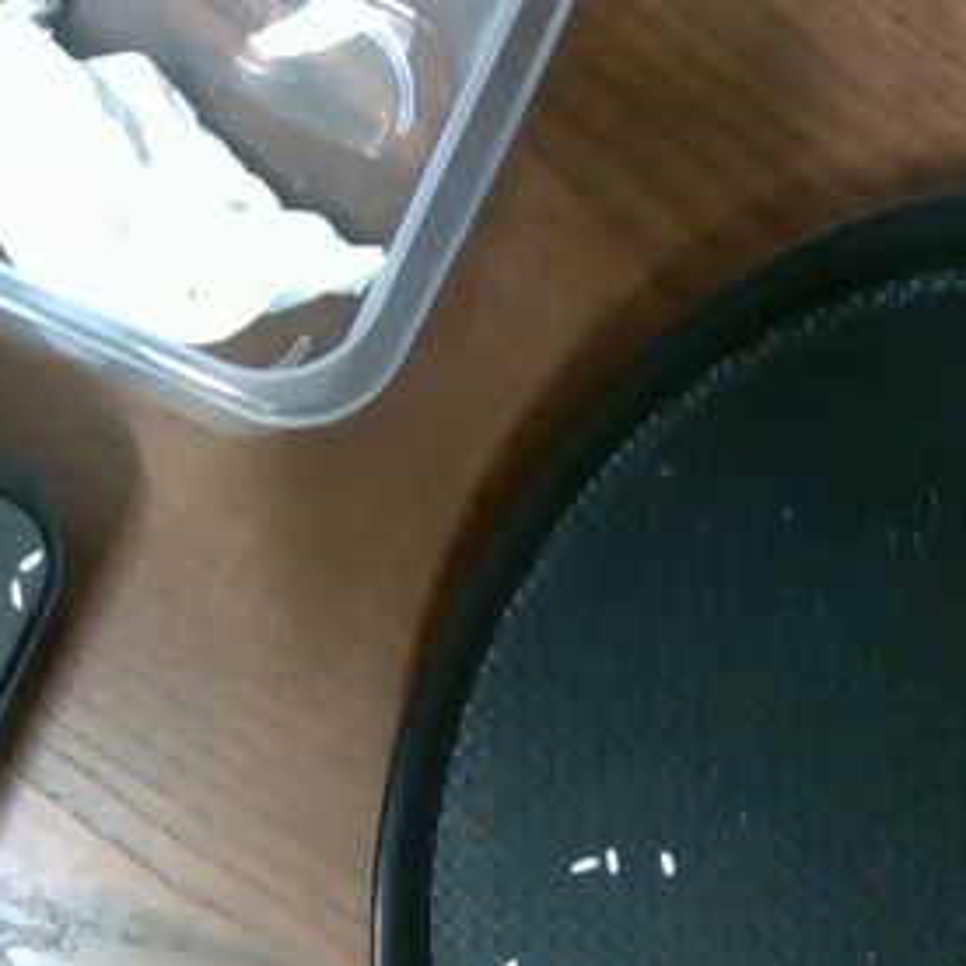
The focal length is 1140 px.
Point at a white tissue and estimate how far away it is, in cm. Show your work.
Position in the image: (138, 222)
Edge pixels: (45, 284), (191, 105)
Size in pixels = √((191 - 45)² + (284 - 105)²) = 231 px
Physical size ≈ 5.1 cm
Depth = focal length · physical size / size in pixels = 1140 · 5.1 / 231 = 25.2 cm
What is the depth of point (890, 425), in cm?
28.9
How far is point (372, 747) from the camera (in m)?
0.28
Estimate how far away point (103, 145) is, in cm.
24.0
